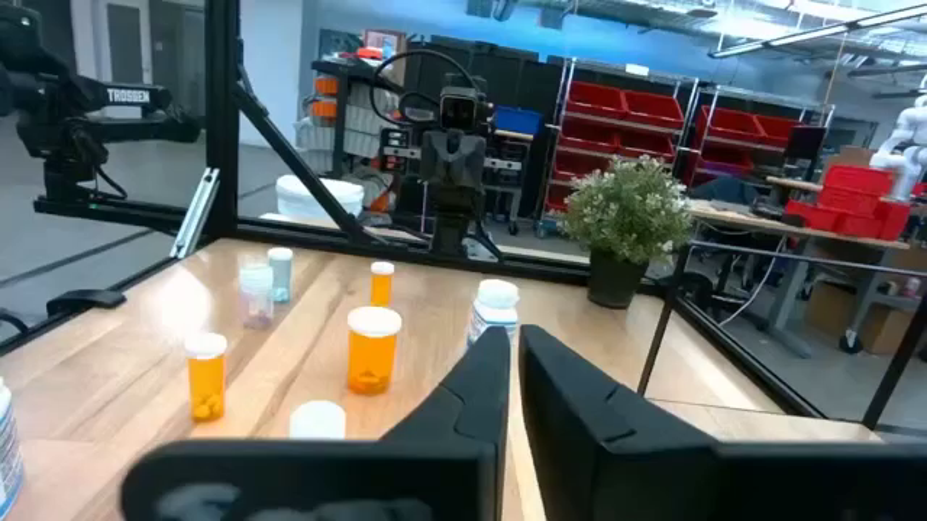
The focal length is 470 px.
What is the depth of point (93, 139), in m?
0.714
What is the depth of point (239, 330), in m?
0.475
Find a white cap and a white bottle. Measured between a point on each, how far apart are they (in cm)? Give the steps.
White cap: at (316, 418), depth ≈ 27.7 cm
White bottle: at (497, 295), depth ≈ 46.4 cm
Offset in the image plane ≈ 13.4 cm
Depth offset = 46.4 - 27.7 = 18.7 cm
Distance = √(offset in the image plane² + depth offset²) = √(13.4² + 18.7²) = 23.0 cm
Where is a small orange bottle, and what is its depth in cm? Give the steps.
Pixel: (207, 345)
Edges: (206, 333), (206, 420)
Span in pixels = 420 - 333 = 87 px
True span ≈ 6.5 cm
Depth = focal length · true span / span in pixels = 470 · 6.5 / 87 = 35.1 cm
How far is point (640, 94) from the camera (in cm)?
420.7
